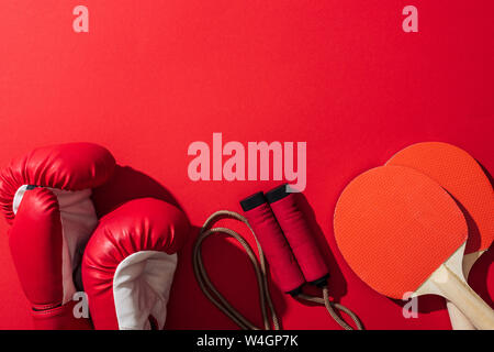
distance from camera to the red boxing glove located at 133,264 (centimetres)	57.5
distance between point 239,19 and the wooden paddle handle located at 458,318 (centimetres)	49.5
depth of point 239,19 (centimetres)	67.0
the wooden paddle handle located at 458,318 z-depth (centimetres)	64.0
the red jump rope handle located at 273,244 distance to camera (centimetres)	66.0
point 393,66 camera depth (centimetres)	67.9
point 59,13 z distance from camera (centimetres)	66.9
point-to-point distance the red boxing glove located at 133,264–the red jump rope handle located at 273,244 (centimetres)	19.1
